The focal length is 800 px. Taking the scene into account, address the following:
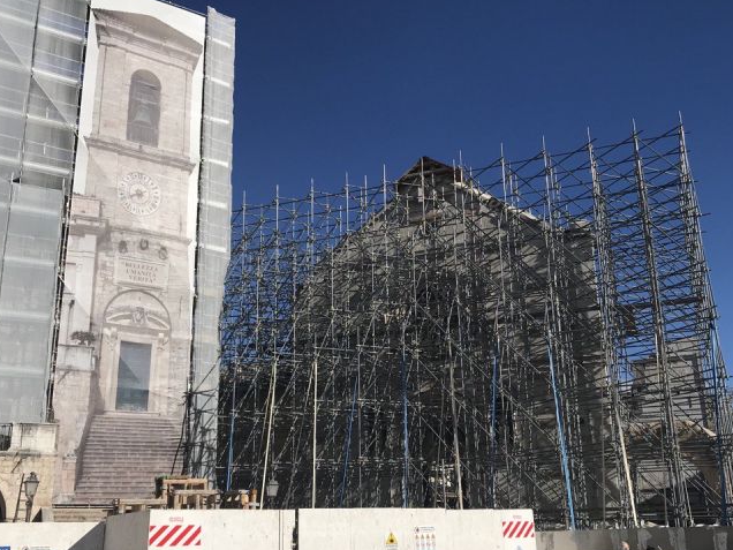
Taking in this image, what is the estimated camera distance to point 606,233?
25.4 m

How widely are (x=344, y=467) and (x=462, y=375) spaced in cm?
490

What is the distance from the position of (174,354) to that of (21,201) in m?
6.74

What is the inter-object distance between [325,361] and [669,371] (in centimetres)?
1103

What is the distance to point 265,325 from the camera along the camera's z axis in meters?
29.4

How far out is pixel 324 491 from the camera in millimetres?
26253

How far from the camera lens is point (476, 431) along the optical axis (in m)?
25.1

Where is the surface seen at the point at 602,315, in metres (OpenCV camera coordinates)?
(7.14, 1.23, 24.10)

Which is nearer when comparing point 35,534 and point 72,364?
point 35,534

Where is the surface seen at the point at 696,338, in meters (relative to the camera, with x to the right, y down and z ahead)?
(9.89, 1.90, 23.82)

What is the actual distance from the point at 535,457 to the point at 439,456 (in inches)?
117

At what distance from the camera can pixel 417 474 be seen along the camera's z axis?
1010 inches

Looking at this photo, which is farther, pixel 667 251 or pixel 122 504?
pixel 667 251

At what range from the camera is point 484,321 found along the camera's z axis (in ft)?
88.7

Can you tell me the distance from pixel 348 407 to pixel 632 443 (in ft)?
29.7

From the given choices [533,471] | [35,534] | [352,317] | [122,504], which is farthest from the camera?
[352,317]

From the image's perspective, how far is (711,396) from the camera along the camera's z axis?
73.7 feet

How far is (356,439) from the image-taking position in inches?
1058

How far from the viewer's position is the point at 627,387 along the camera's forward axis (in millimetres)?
24503

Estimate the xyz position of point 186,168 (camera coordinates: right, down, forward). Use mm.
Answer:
(-6396, -3751, 28344)

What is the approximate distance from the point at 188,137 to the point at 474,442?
1469 centimetres

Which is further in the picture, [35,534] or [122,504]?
[122,504]

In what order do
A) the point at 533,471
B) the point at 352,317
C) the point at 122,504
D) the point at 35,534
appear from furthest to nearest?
the point at 352,317, the point at 533,471, the point at 122,504, the point at 35,534
